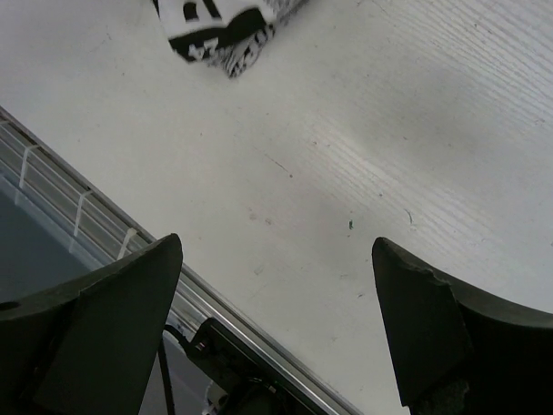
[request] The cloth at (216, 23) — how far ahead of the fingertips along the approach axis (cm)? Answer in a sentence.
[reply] Looking down the gripper's axis, the fingertips are behind the cloth by 19.1 cm.
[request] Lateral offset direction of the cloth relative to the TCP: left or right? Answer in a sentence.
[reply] Compared with the jaws, the cloth is off to the left.
